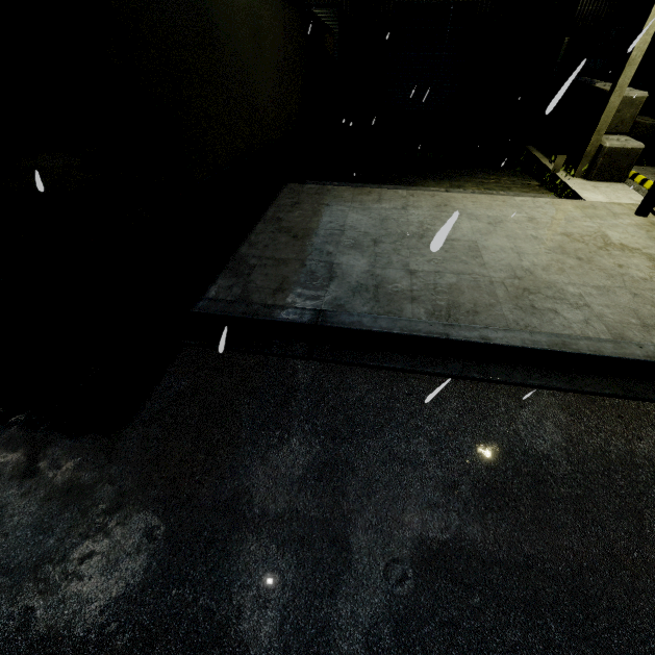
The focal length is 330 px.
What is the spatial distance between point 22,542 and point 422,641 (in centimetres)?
324

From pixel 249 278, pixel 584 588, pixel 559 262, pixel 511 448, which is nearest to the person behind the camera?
pixel 584 588

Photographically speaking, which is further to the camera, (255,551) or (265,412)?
(265,412)

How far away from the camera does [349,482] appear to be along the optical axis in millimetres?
3122

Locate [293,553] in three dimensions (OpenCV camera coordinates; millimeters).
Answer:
(-280, 1829, 2693)

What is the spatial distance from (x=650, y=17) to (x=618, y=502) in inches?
417

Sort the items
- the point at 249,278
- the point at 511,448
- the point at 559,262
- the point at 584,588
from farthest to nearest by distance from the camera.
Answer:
the point at 559,262, the point at 249,278, the point at 511,448, the point at 584,588

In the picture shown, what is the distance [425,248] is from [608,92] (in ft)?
24.7

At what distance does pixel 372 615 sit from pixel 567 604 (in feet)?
4.75

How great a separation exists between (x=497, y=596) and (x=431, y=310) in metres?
3.11

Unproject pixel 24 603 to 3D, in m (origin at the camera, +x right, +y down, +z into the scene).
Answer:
(-2.24, 2.04, 2.44)

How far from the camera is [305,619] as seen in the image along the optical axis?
2.39 meters

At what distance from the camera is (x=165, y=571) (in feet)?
8.52

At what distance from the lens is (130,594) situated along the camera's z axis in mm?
2488

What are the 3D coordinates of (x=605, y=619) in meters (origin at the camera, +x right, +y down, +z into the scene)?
(2.00, 2.10, 2.40)

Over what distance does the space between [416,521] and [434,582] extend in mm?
435

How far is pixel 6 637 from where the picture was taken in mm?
2300

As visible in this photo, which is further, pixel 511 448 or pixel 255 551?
pixel 511 448

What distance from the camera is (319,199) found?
7733mm

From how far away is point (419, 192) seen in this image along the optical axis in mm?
8111

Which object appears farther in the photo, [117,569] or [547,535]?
[547,535]

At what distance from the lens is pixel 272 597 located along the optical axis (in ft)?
8.14

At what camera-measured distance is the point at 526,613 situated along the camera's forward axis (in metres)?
2.42
